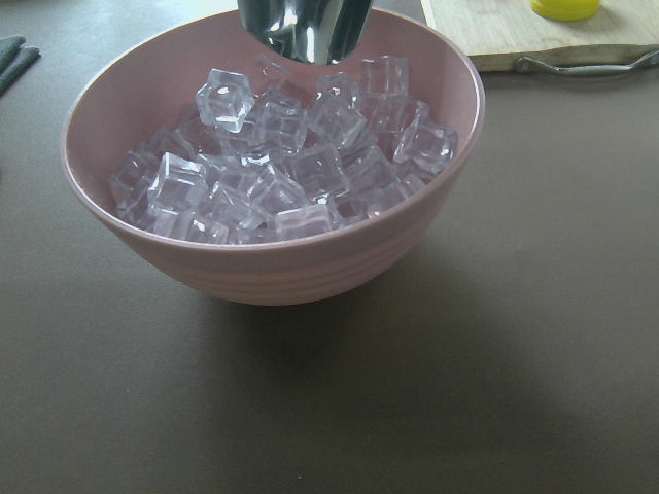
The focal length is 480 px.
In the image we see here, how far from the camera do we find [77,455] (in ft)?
0.738

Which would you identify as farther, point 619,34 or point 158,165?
point 619,34

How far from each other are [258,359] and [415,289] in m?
0.095

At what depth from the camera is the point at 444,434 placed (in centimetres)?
22.0

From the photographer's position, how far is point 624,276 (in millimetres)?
266

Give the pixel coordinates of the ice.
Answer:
(289, 170)

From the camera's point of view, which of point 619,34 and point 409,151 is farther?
point 619,34

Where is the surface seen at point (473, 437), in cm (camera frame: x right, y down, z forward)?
(6.5, 8.6, 21.8)

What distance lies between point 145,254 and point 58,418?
0.106 metres

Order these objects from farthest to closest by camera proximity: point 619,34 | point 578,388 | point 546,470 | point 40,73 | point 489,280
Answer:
point 40,73 > point 619,34 > point 489,280 > point 578,388 > point 546,470

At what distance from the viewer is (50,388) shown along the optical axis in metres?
0.248

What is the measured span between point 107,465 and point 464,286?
0.661 ft

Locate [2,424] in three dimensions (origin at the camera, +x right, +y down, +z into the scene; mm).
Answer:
(-163, 87, 237)

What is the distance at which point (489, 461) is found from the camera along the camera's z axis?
0.211 meters

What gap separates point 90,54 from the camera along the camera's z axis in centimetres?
47.2

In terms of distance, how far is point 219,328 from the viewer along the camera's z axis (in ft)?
0.864

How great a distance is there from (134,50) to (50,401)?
19.1 cm

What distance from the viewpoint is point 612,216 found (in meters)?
0.294
